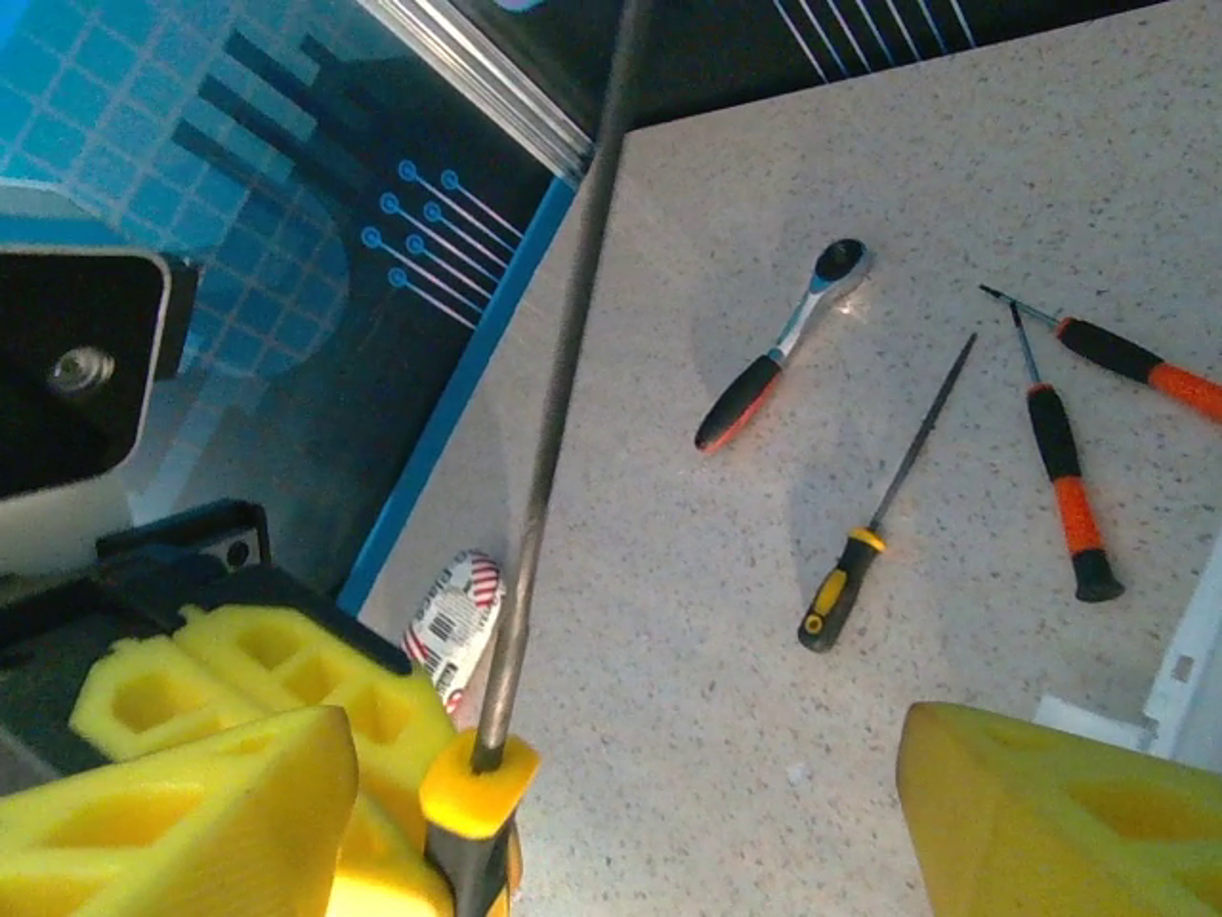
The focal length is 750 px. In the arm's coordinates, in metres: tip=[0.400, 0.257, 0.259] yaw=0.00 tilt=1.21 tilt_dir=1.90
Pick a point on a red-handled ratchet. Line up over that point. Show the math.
Red-handled ratchet: pixel (783, 350)
Where the gripper would land: (1119, 903)
Gap right in the image ≈ -0.071 m
Gap up in the image ≈ 0.285 m
Image right, in the arm's axes = (cos(yaw), sin(yaw)) = (cos(0.00), sin(0.00)) = (1.000, 0.000)
Image up, in the arm's axes = (-sin(yaw), cos(yaw)) = (0.000, 1.000)
Move = gap right · image right + gap up · image up = -0.071 · (1.000, 0.000) + 0.285 · (0.000, 1.000) = (-0.071, 0.285) m
New position = tip + move = (0.400, 0.257) + (-0.071, 0.285) = (0.329, 0.542) m
Distance to move = √((-0.071)² + 0.285²) = 0.294 m
Already lined up (within 0.02 m)? 0.294 ≥ 0.02, so no
